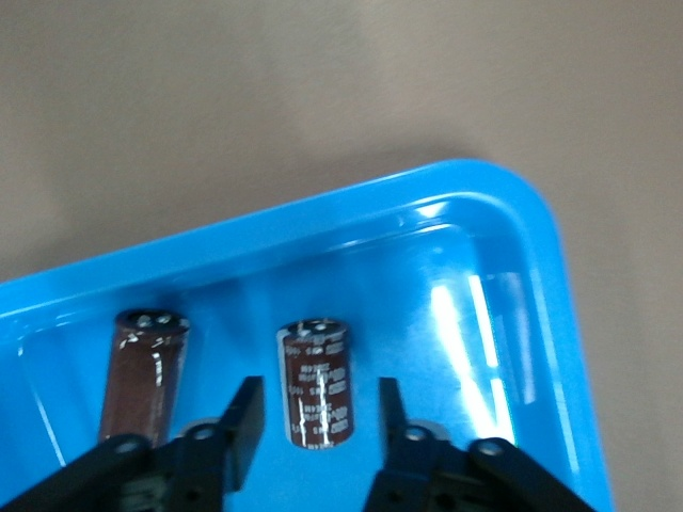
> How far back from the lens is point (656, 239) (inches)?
Close to 6.9 inches.
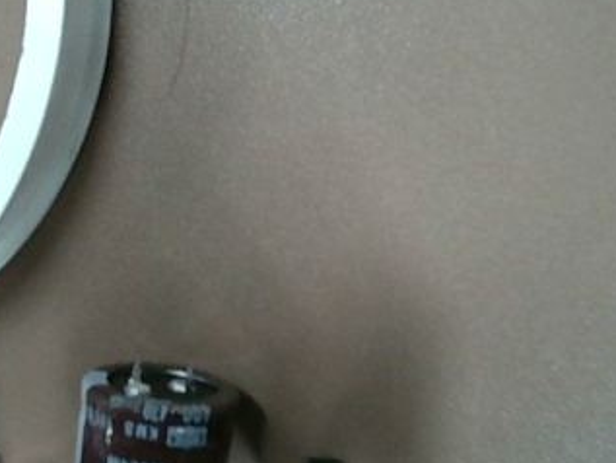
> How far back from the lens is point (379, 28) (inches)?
Close to 5.8 inches.
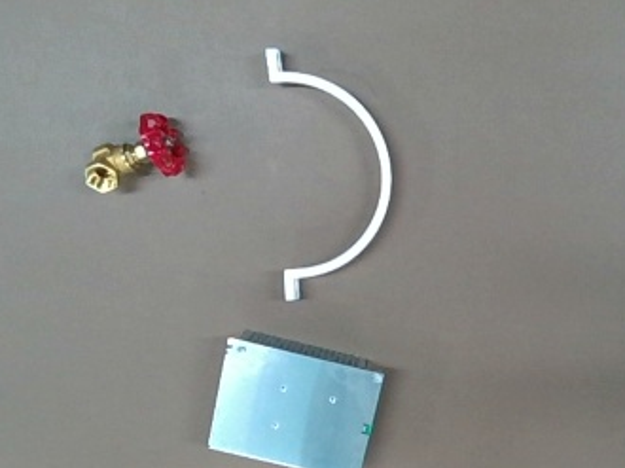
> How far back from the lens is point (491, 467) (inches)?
Close to 24.4 inches.
